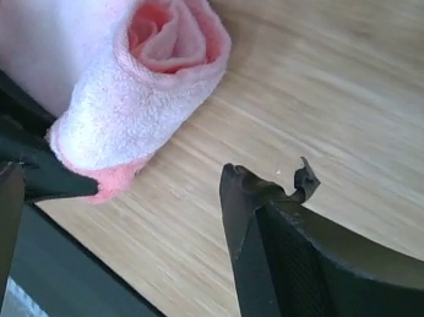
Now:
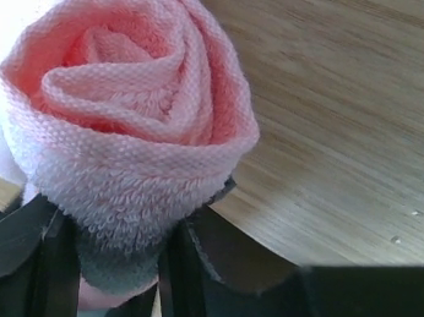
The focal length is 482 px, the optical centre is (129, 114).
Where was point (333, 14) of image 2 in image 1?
[233, 21]
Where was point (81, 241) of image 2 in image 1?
on the gripper
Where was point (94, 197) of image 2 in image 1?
moved
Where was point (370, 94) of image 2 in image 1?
[254, 69]
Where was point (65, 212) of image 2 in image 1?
on the gripper
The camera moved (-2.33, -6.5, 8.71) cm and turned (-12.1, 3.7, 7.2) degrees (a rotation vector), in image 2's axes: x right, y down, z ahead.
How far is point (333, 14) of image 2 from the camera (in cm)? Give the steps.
In image 1: (233, 21)
Lens distortion: small
Without the rotation = (233, 21) rotated by (12.1, -3.7, -7.2) degrees = (187, -100)
Disparity in x = 187 - 333 = -146 px
Pixels from centre = 187 - 129 = 58 px
Depth = (focal length * move right - pixels from centre * move ahead) / disparity = (482 * (-2.33) - 58 * 8.71) / (-146) = (-1123.06 - 505.18) / (-146) = -1628.24 / (-146) = 11.2 cm
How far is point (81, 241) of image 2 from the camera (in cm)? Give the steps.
In image 1: it moves with the camera, so can't triangulate
Depth: about 11.0 cm
